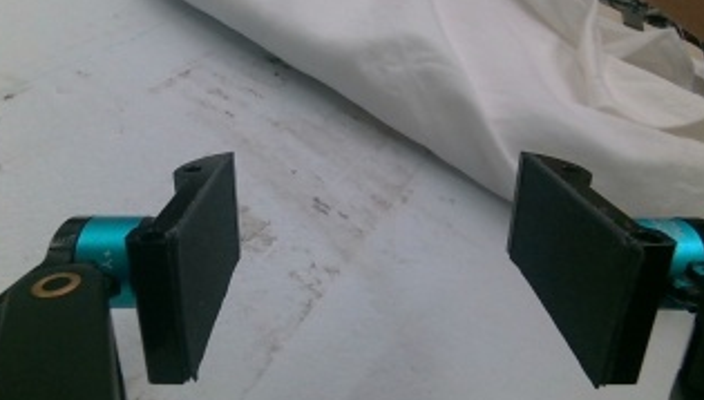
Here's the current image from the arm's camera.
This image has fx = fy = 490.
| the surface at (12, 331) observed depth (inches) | 2.3 |
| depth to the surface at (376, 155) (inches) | 8.8 |
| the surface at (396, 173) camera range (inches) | 8.6 |
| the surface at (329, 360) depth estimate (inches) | 5.8 |
